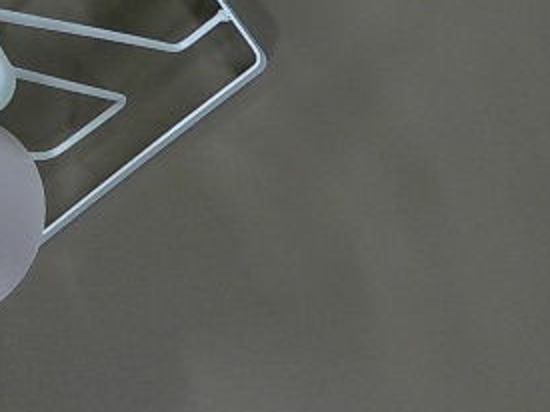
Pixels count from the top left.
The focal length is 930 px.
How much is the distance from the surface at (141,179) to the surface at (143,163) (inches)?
0.3 in
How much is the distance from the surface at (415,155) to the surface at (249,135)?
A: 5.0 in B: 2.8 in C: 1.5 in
B
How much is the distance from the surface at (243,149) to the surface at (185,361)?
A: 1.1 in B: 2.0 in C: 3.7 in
C
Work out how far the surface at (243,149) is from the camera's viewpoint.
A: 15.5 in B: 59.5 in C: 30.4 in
A
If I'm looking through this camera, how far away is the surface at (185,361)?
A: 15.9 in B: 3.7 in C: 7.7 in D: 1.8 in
A
